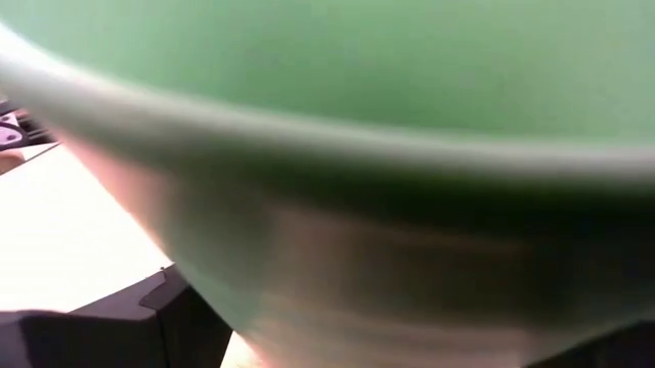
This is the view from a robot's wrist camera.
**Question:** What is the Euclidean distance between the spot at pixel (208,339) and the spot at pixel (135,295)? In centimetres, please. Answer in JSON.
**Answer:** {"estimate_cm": 2}

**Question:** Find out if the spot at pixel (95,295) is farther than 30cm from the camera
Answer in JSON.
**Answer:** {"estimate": false}

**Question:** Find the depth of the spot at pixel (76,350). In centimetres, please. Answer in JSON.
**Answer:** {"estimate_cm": 4}

